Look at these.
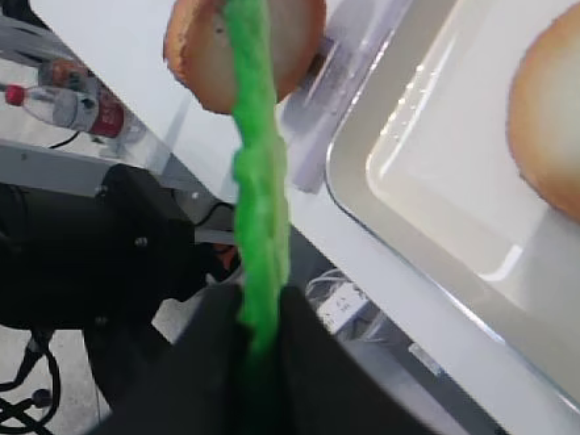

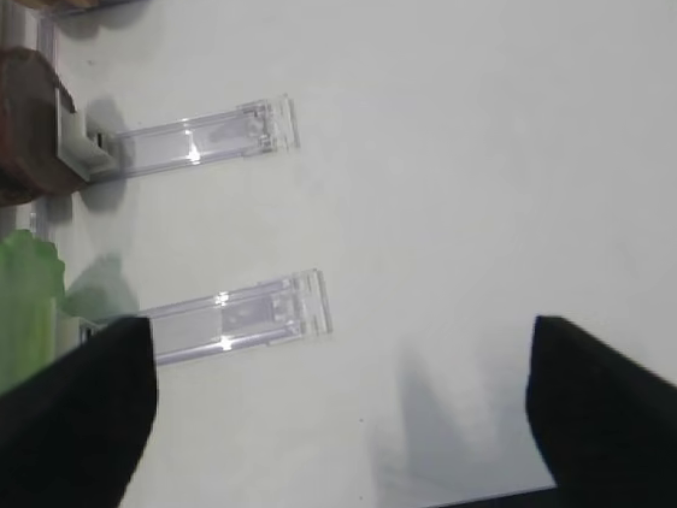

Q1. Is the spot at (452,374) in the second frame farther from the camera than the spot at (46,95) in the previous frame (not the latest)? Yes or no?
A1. No

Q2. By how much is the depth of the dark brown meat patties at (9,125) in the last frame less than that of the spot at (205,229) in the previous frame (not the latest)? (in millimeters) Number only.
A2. 1171

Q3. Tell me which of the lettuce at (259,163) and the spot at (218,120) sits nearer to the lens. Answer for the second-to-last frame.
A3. lettuce at (259,163)

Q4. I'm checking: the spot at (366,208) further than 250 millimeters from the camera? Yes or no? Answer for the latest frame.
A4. Yes

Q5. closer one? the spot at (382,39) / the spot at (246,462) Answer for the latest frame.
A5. spot at (246,462)

